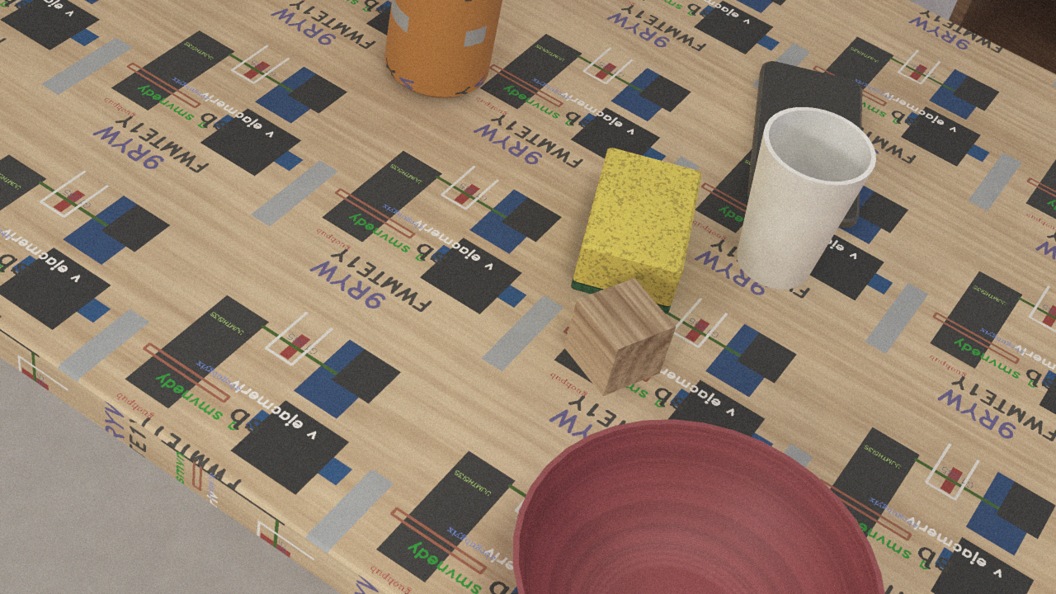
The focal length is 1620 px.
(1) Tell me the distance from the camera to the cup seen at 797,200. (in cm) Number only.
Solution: 95.7
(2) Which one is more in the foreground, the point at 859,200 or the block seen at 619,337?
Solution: block seen at 619,337
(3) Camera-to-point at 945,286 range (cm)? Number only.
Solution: 104.9
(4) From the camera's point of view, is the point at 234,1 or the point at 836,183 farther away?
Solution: point at 234,1
